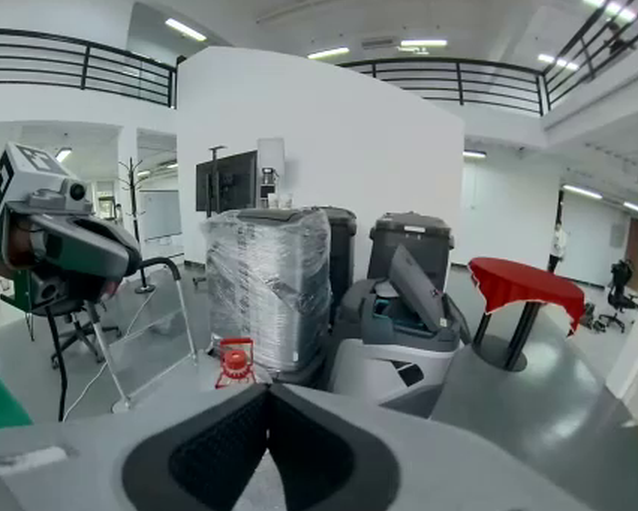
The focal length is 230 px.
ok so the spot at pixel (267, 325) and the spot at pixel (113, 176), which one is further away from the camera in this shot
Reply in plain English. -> In terms of distance to the camera, between the spot at pixel (267, 325) and the spot at pixel (113, 176) the larger belongs to the spot at pixel (113, 176).
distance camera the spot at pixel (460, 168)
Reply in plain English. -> The spot at pixel (460, 168) lies at roughly 1.98 m from the camera.
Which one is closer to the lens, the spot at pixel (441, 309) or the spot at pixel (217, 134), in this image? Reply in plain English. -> For the spot at pixel (441, 309) versus the spot at pixel (217, 134), closer to the camera is the spot at pixel (441, 309).
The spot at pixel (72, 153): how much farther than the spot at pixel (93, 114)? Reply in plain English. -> From the viewpoint, the spot at pixel (72, 153) is farther than the spot at pixel (93, 114) by approximately 0.65 m.
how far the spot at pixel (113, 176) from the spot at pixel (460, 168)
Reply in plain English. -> Measured in 3D, the distance from the spot at pixel (113, 176) to the spot at pixel (460, 168) is 6.42 m.
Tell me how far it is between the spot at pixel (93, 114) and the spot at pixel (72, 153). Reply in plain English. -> The estimated distance from the spot at pixel (72, 153) to the spot at pixel (93, 114) is 1.63 m.
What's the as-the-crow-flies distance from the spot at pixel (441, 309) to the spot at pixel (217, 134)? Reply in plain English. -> As the crow flies, the spot at pixel (441, 309) to the spot at pixel (217, 134) is 3.22 m.
